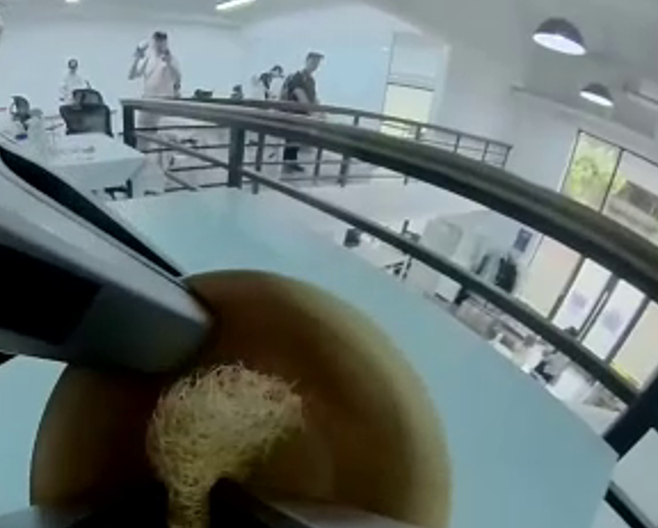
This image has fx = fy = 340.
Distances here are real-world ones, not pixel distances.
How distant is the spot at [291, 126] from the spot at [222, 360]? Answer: 1092 mm
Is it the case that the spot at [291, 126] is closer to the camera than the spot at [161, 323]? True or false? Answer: False
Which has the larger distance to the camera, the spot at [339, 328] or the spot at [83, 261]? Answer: The spot at [339, 328]
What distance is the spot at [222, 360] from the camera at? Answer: 98 mm
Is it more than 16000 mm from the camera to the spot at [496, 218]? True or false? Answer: False
